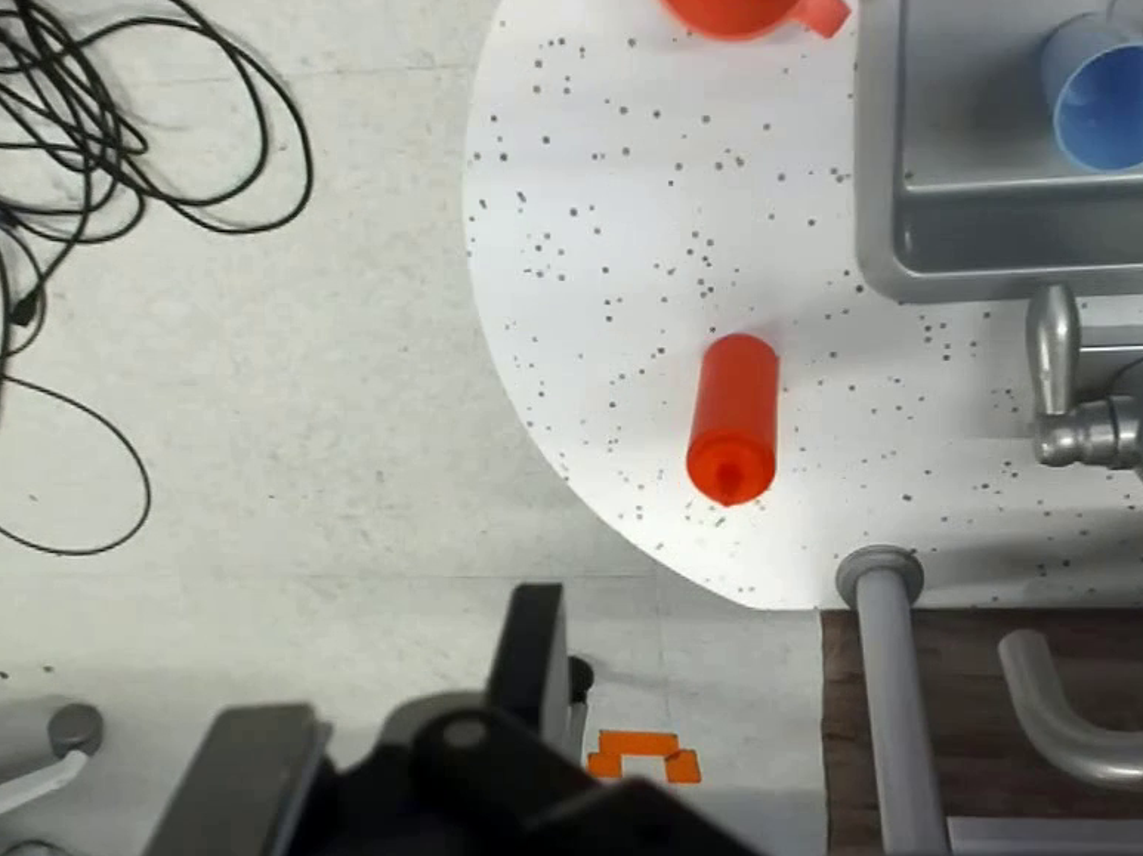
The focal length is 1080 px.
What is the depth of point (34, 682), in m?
1.49
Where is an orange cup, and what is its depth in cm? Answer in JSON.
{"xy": [729, 11], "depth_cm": 35.4}
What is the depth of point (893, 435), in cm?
49.4
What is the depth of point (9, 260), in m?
1.11
